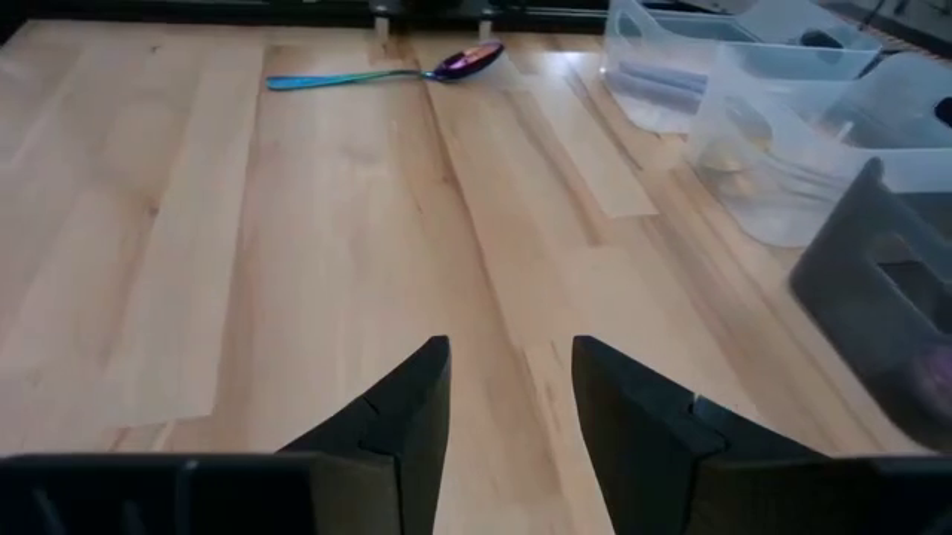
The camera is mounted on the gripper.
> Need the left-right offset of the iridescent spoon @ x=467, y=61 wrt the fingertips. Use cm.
left 1.6 centimeters
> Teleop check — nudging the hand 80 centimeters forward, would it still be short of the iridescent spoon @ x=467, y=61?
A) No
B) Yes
A
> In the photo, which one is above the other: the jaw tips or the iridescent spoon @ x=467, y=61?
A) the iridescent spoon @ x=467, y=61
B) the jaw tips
A
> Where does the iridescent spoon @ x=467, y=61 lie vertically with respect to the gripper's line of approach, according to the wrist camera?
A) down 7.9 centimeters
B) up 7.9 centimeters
B
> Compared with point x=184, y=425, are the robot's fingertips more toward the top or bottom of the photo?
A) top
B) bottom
A
